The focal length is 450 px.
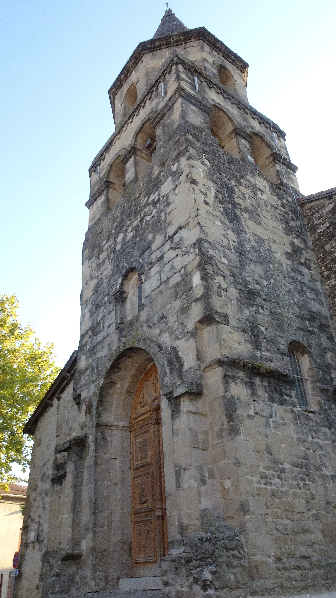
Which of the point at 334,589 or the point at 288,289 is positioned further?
the point at 288,289

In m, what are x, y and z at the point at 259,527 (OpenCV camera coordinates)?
(1.05, 2.62, 5.20)

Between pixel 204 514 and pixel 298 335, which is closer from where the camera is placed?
pixel 204 514

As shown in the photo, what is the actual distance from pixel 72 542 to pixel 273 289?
17.2 feet

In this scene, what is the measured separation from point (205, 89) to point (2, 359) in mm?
10696

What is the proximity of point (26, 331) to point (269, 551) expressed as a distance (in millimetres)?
13795

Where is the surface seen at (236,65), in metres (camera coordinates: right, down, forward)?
(1.86, -6.39, 12.39)

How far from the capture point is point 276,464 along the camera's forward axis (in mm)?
5805

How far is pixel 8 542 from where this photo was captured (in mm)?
22141

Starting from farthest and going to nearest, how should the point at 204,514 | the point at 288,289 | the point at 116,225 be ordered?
the point at 116,225 > the point at 288,289 > the point at 204,514

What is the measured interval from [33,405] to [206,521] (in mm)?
11588

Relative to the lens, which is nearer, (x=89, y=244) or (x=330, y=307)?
(x=330, y=307)

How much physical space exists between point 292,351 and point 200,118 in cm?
489

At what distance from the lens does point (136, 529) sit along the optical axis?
7320 mm

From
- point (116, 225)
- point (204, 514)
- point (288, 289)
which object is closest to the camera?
point (204, 514)

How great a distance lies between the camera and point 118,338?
323 inches

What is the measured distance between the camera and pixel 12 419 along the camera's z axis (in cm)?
1505

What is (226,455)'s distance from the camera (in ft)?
17.9

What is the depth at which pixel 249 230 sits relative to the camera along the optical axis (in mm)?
8016

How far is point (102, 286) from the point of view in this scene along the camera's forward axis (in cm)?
953

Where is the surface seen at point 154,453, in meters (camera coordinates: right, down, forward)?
(-0.23, 2.54, 7.44)

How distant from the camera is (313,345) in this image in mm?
7688

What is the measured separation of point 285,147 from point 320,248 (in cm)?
354
